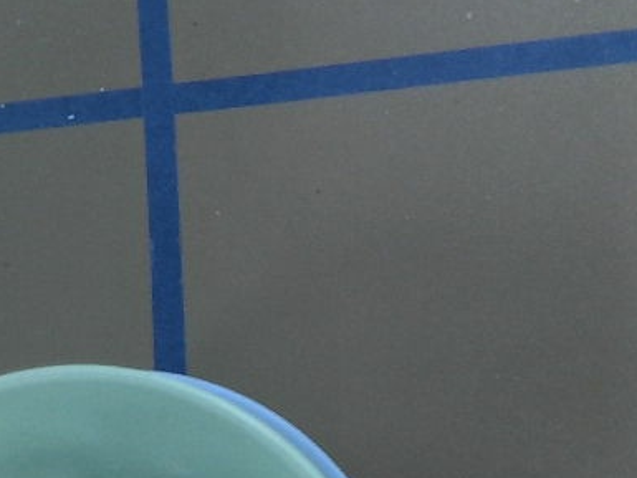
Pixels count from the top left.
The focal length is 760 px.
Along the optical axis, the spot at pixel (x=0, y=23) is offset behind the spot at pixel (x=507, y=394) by 4.0 cm.
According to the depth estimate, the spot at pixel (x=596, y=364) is 21.4 cm from the camera.
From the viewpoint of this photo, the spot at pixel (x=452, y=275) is 22.4 cm away.
